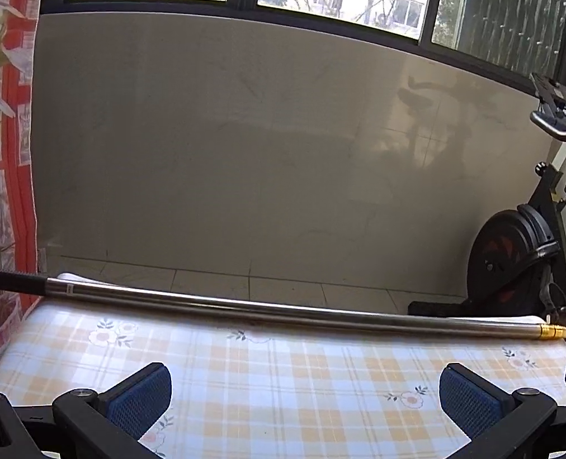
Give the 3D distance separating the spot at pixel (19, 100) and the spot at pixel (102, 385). 71 centimeters
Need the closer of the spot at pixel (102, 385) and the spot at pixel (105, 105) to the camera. the spot at pixel (102, 385)
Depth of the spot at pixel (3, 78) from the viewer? 70 centimeters
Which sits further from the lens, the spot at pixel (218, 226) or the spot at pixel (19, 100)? the spot at pixel (218, 226)
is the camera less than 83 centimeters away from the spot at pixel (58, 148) no
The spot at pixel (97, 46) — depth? 130 centimeters
